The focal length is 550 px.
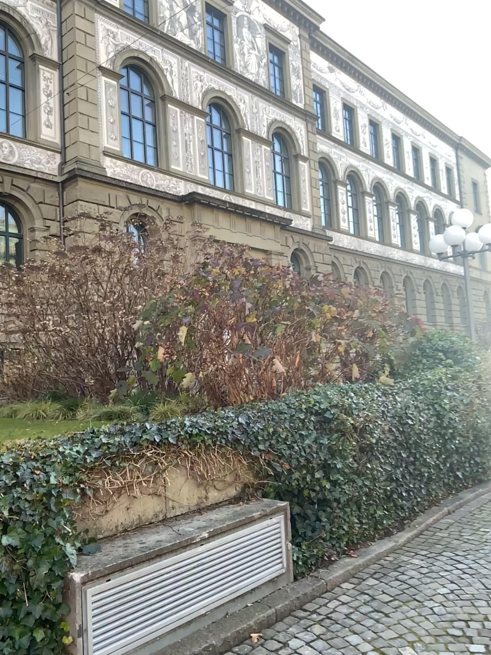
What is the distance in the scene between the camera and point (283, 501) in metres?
4.20

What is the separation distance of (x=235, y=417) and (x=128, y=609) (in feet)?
5.31

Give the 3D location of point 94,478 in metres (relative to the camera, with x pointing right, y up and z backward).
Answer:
(-0.87, -0.92, -3.16)

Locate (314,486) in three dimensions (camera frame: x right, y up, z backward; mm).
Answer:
(565, -1336, -4395)

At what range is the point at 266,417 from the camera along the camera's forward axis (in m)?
4.32

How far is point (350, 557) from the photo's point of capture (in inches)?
167

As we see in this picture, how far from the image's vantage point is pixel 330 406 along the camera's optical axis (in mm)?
4836

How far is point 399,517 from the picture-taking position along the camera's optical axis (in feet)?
16.2

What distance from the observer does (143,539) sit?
305 centimetres

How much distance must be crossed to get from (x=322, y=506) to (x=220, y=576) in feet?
4.38

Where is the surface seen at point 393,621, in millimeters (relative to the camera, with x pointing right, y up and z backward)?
(902, -1819, -3293)

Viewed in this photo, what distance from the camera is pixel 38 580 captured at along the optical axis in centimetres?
257

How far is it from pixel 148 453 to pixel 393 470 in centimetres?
252

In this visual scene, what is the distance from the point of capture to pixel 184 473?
3.72 metres

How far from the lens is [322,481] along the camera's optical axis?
14.4 ft

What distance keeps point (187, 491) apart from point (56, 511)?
1.16m
